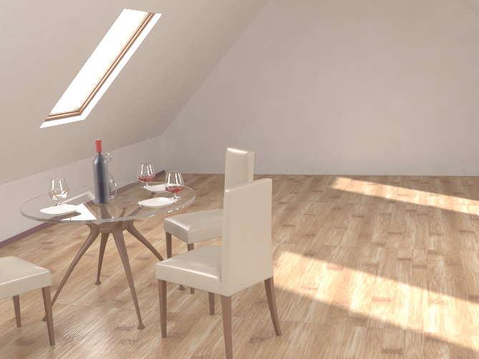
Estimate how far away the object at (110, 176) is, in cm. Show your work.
Edge pixels: (108, 152), (114, 198)
Actual size ≈ 32.2 cm
Apparent size = √((114 - 108)² + (198 - 152)²) = 46 px
Focal length ≈ 630 px
Distance = focal length · actual size / apparent size = 630 · 32.2 / 46 = 441.0 cm
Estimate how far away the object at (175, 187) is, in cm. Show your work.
Edge pixels: (175, 171), (175, 199)
Actual size ≈ 19.1 cm
Apparent size = 199 - 171 = 28 px
Distance = focal length · actual size / apparent size = 630 · 19.1 / 28 = 429.8 cm
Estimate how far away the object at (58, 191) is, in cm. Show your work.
Edge pixels: (58, 178), (58, 205)
Actual size ≈ 18.3 cm
Apparent size = 205 - 178 = 27 px
Distance = focal length · actual size / apparent size = 630 · 18.3 / 27 = 427.0 cm
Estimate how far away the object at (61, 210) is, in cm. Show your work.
Edge pixels: (41, 212), (77, 205)
Actual size ≈ 23.9 cm
Apparent size = √((77 - 41)² + (212 - 205)²) = 37 px
Distance = focal length · actual size / apparent size = 630 · 23.9 / 37 = 406.9 cm
